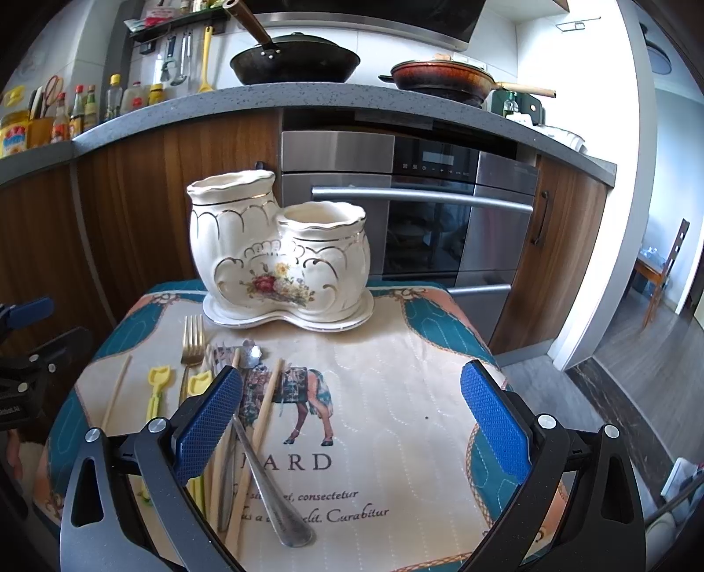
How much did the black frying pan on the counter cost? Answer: Can't tell from the photo
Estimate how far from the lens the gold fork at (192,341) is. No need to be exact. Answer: 24 cm, roughly.
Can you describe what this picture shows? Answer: A gripper with blue pads reaches over a cloth-covered surface in a kitchen, where cutlery and chopsticks lie in front of a white ceramic holder, with an oven and pans behind.
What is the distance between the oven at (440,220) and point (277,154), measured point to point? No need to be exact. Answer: roughly 35 cm
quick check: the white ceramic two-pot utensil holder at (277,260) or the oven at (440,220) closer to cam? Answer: The closer one is the white ceramic two-pot utensil holder.
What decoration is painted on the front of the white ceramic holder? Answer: Colorful flowers with gold detailing
